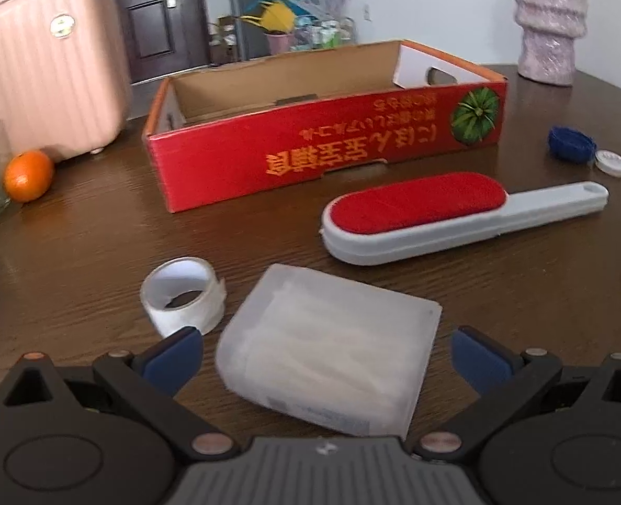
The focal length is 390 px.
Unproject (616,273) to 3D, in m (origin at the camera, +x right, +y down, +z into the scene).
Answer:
(0.205, 0.017, 0.205)

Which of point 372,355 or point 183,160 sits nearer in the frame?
point 372,355

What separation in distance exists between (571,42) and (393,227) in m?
0.573

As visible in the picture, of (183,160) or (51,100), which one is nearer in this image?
(183,160)

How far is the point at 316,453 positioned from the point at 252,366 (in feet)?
0.318

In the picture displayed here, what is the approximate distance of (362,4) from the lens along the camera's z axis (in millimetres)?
1653

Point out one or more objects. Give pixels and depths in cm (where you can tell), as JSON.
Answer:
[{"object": "pink case", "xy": [17, 67], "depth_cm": 32.6}, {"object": "open red cardboard box", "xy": [326, 136], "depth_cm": 30.0}, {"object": "wooden table", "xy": [566, 304], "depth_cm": 19.4}, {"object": "clear plastic box", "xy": [331, 351]}, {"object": "white tape roll", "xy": [181, 295]}]

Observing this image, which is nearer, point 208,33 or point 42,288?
point 42,288

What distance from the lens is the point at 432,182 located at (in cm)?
25.3

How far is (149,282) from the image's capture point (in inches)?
8.33

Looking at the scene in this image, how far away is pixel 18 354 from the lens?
0.202m

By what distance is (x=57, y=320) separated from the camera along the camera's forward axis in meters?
0.225

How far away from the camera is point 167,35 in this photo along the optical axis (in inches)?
150.00

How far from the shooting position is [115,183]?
0.368 metres

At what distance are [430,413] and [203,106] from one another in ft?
1.460

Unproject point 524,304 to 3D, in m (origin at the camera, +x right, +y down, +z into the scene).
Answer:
(0.123, 0.031, 0.200)

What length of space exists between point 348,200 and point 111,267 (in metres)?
0.178

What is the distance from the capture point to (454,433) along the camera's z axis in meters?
0.063
